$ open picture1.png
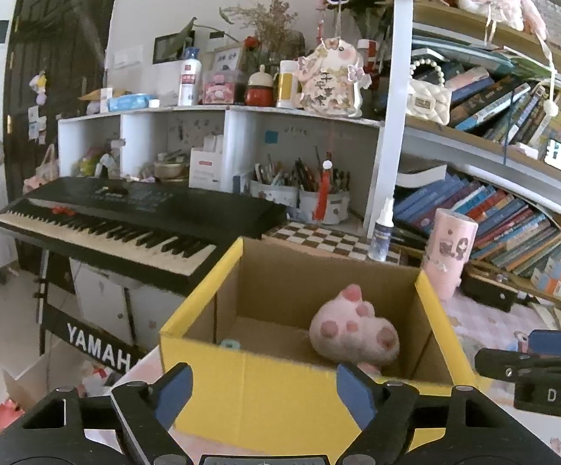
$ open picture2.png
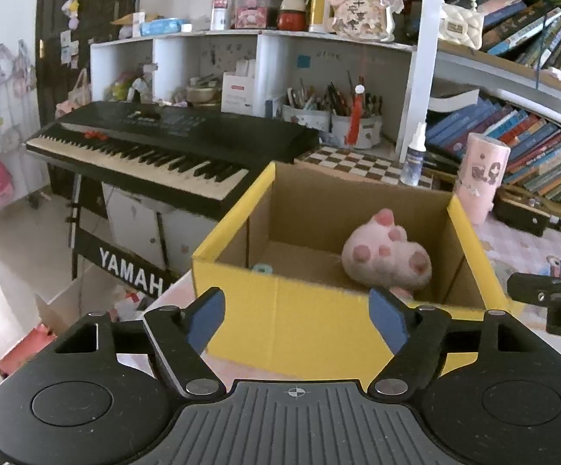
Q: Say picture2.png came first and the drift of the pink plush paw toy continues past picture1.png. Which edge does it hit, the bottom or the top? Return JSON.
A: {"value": "the bottom"}
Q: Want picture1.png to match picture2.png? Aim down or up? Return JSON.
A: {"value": "down"}
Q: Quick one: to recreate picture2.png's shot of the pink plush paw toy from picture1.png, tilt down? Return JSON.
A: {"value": "yes"}
